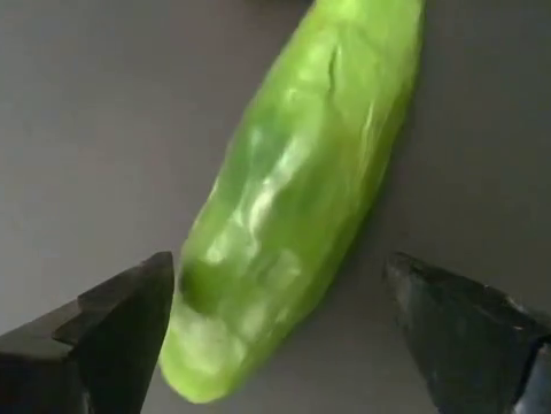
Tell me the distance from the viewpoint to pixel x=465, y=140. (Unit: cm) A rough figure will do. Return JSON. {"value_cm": 14}
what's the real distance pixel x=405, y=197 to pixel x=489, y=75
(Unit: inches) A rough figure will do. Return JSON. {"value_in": 2}
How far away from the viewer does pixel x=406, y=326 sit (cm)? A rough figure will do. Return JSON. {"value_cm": 10}
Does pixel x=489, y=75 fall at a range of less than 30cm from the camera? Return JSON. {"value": true}
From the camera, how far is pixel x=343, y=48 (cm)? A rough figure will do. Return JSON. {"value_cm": 11}
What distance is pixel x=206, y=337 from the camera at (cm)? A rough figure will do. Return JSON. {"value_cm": 11}
